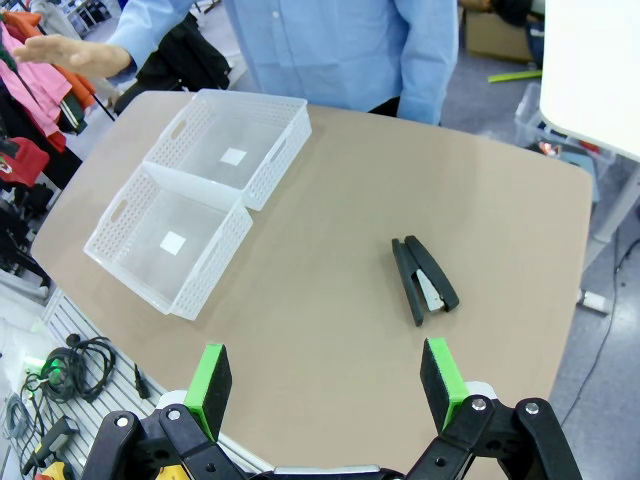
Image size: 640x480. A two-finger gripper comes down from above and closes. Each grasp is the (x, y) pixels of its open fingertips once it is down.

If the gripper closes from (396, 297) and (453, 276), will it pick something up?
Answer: Yes

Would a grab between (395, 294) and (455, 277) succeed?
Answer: Yes

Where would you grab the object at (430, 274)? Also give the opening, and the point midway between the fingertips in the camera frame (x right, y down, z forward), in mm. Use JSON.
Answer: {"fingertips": [[396, 288], [449, 271]], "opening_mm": 75, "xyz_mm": [138, 45, 475]}

